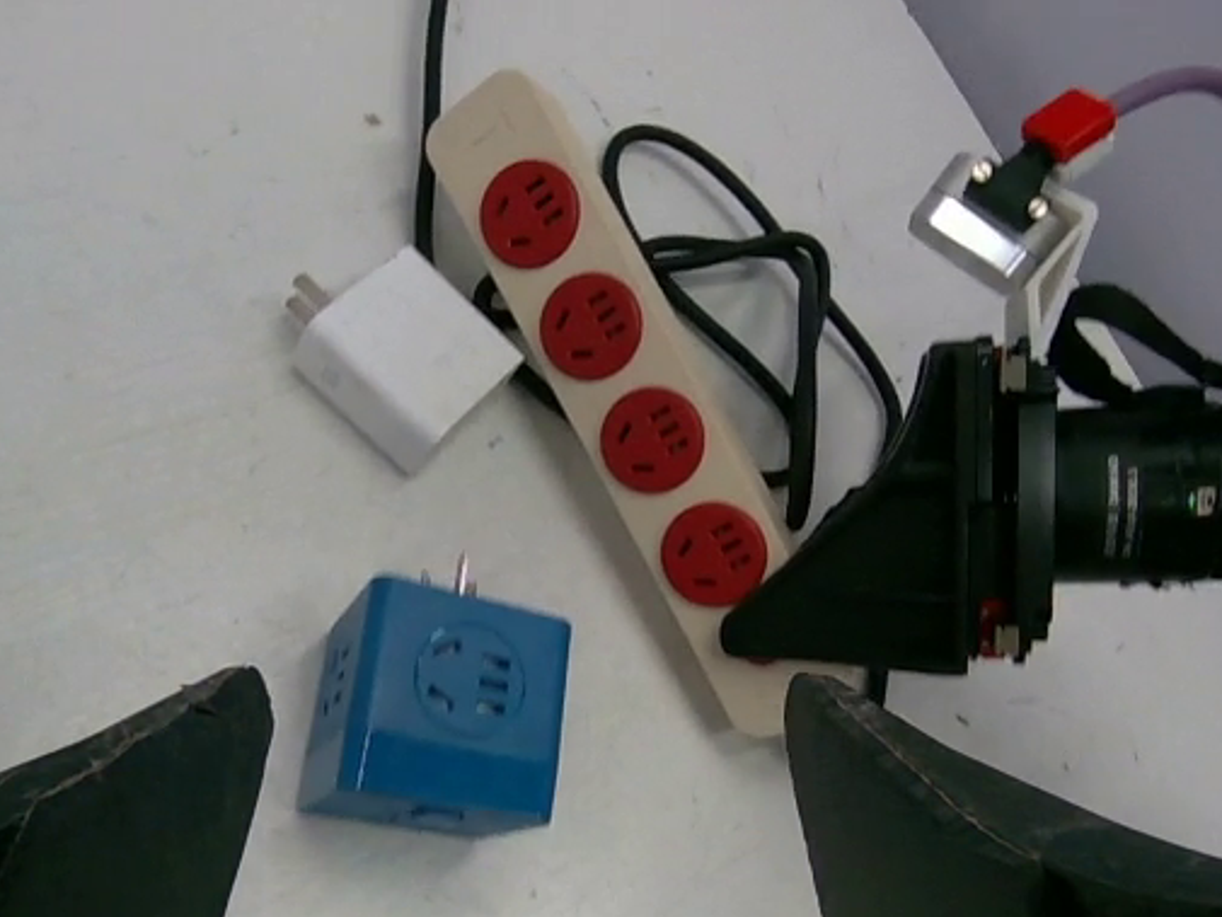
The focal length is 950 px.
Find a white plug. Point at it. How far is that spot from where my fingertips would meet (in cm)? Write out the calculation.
Where the fingertips would meet: at (523, 694), depth ~ 14.9 cm
White plug: at (400, 354), depth ~ 30.9 cm
Ahead = object depth - fingertip depth = 30.9 - 14.9 = 16.0 cm
Right of the fingertips ~ -4.6 cm
Down from the fingertips ~ -9.3 cm
Distance = sqrt(ahead**2 + right**2 + down**2) = sqrt(16.0**2 + (-4.6)**2 + (-9.3)**2) = 19.1 cm
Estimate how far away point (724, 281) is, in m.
0.430
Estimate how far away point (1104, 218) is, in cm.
57.5
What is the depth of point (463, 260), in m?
0.370
